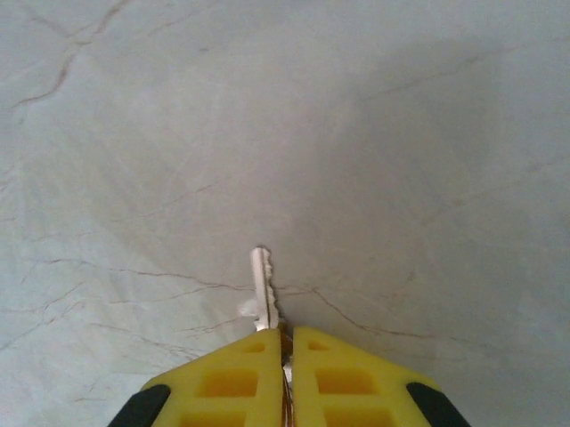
1. I need to know which is nearer the camera, the surface at <310, 131> or the surface at <107, 380>. Tell me briefly.
The nearer one is the surface at <310, 131>.
2. What's the depth of the surface at <252, 235> in this frame, in m? Tell me briefly.
Its depth is about 0.090m.
3. What's the distance from my viewpoint to the surface at <396, 177>, in m? Tell me briefly.
Somewhere near 0.074m.
4. How far is the surface at <308, 41> from me, looking through this camera, in m? Tell me briefly.
0.072m or so.
